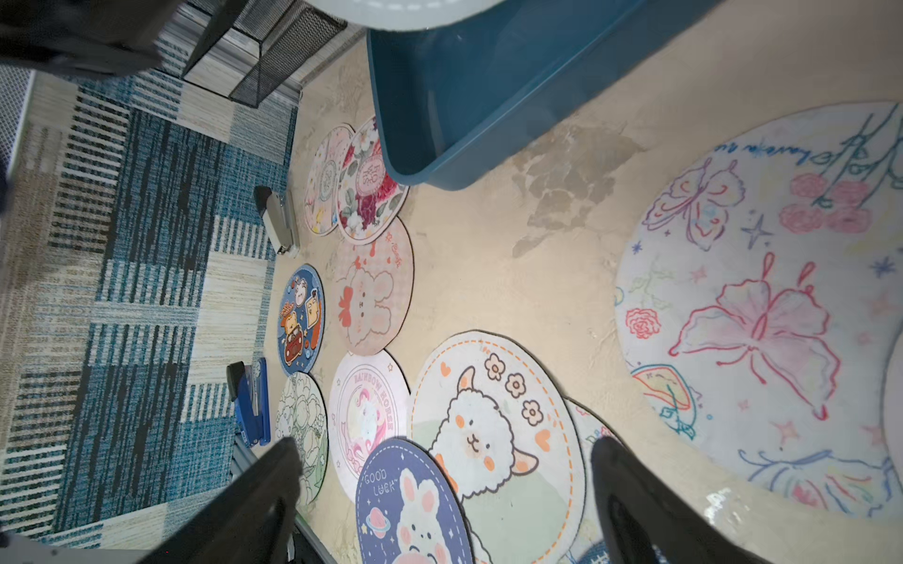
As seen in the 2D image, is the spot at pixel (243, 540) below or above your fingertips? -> below
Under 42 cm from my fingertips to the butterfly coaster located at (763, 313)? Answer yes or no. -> yes
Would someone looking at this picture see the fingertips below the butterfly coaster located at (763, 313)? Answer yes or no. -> yes
